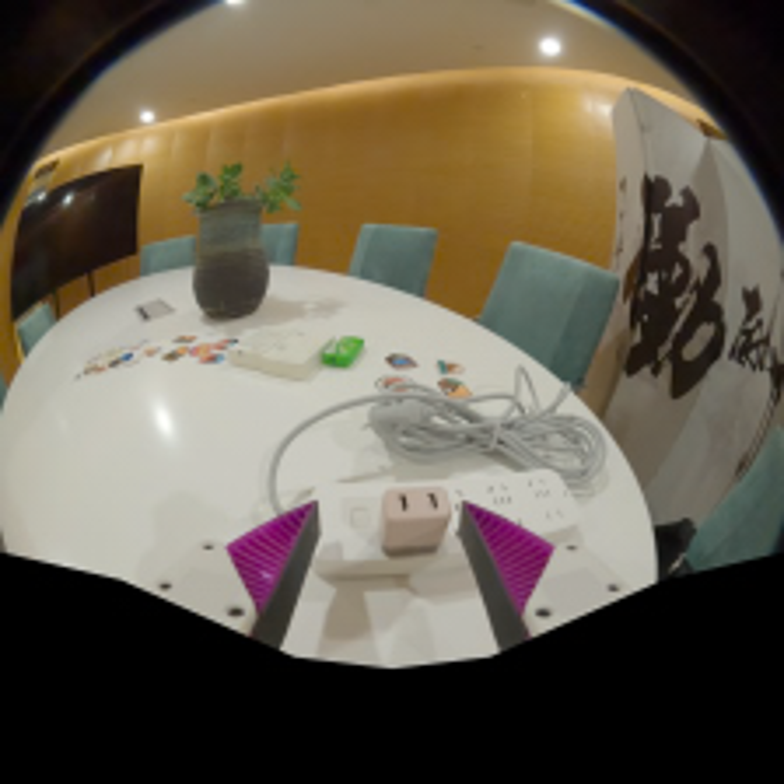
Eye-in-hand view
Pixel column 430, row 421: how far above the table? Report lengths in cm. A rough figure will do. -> 5
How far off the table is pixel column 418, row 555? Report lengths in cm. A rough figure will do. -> 3
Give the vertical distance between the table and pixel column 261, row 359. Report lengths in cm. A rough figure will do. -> 2
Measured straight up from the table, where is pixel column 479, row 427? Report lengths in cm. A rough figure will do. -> 4
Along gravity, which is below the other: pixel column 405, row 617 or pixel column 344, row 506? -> pixel column 405, row 617
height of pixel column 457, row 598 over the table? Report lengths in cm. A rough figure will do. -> 0
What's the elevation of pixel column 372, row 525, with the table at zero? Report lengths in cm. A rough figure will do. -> 3
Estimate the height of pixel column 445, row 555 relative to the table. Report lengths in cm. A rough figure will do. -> 3
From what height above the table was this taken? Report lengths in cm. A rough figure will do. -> 22
